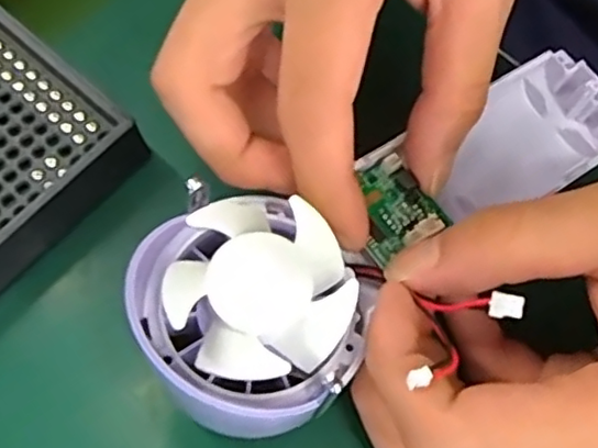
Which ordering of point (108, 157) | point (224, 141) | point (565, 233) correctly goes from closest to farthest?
1. point (565, 233)
2. point (224, 141)
3. point (108, 157)

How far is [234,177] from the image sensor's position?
7.35 inches

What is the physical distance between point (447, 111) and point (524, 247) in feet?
0.160

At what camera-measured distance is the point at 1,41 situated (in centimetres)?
22.9

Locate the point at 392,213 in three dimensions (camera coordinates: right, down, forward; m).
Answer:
(0.028, -0.003, 0.197)

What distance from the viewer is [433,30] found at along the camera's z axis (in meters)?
0.190

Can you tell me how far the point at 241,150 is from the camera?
0.601 feet

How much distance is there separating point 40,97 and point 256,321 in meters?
0.118

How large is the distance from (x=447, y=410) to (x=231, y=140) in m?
0.090

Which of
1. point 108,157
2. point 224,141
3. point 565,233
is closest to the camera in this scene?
point 565,233

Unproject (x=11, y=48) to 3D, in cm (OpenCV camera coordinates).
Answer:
(-9.9, -6.1, 22.8)

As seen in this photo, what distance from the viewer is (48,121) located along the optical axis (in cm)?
21.9

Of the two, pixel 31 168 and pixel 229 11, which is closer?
pixel 229 11

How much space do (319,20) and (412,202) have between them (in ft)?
0.221

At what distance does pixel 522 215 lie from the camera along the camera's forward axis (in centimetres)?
16.7

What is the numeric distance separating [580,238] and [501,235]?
0.060 feet

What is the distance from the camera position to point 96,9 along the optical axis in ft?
0.834

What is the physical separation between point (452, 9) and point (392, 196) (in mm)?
56

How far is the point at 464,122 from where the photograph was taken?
19.2cm

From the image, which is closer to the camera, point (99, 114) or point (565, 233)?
point (565, 233)

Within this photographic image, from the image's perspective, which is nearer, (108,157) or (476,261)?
(476,261)

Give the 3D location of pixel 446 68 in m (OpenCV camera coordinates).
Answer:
(0.042, -0.045, 0.189)

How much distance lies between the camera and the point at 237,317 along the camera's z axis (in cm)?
16.1
